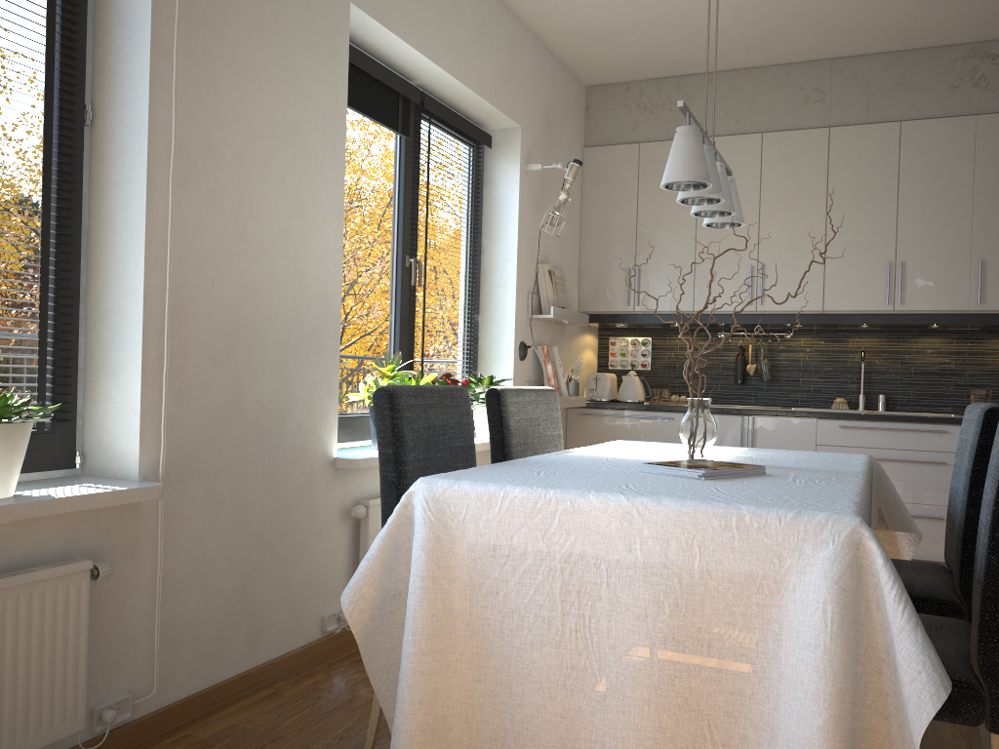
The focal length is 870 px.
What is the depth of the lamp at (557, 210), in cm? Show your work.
Opposite edges: (555, 163), (556, 236)
Physical size: about 37.6 cm
Size in pixels = sqrt((556 - 555)^2 + (236 - 163)^2) = 73 px
Distance from the camera = focal length * physical size / size in pixels = 870 * 37.6 / 73 = 448.1 cm
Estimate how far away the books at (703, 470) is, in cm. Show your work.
Opposite edges: (641, 469), (765, 469)
Physical size: about 31.7 cm
Size in pixels = 765 - 641 = 124 px
Distance from the camera = focal length * physical size / size in pixels = 870 * 31.7 / 124 = 222.4 cm
